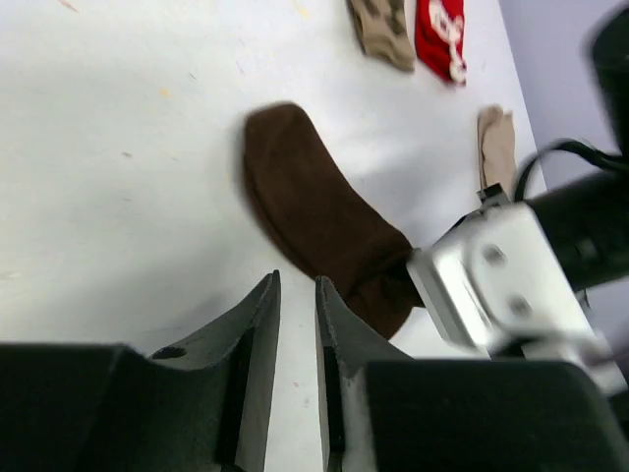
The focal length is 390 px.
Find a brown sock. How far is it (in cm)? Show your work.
Pixel: (317, 220)
Opposite edges: (245, 122), (403, 320)
Size in pixels = √((403 − 245)² + (320 − 122)²) = 253 px
Actual size ≈ 17.6 cm
Depth = focal length × actual size ÷ size in pixels = 390 × 17.6 ÷ 253 = 27.1 cm
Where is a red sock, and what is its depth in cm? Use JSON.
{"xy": [439, 24], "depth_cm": 41.2}
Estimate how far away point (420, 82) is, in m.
0.389
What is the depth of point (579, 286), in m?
0.194
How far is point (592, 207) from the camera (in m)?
0.182
